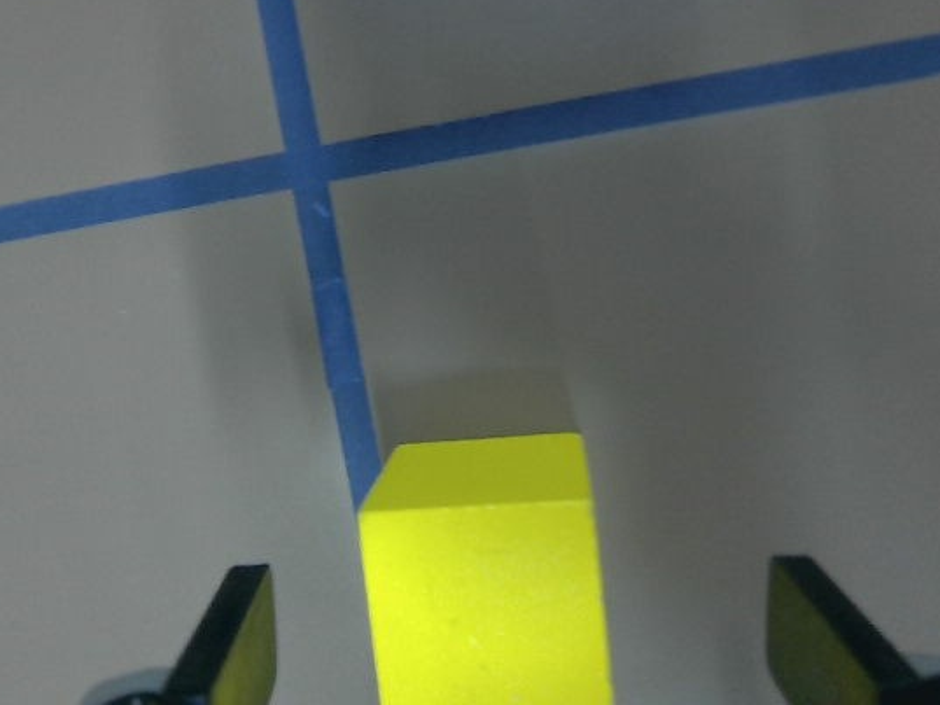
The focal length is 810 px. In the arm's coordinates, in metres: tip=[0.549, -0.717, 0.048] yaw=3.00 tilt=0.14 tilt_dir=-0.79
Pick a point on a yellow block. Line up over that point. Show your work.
Yellow block: at (484, 583)
Where the gripper would land: (516, 573)
Offset right in the picture ~ -0.007 m
Offset up in the picture ~ -0.002 m
Picture right, in the arm's axes = (cos(yaw), sin(yaw)) = (cos(3.00), sin(3.00)) = (-0.990, 0.141)
Picture up, in the arm's axes = (-sin(yaw), cos(yaw)) = (-0.141, -0.990)
Move = offset right * picture right + offset up * picture up = -0.007 * (-0.990, 0.141) + (-0.002) * (-0.141, -0.990) = (0.007, 0.001) m
New position = tip + move = (0.549, -0.717) + (0.007, 0.001) = (0.556, -0.716) m
Length of the move = sqrt(0.007**2 + 0.001**2) = 0.007 m
Lined up before the move (within 0.02 m)? 0.007 < 0.02, so yes
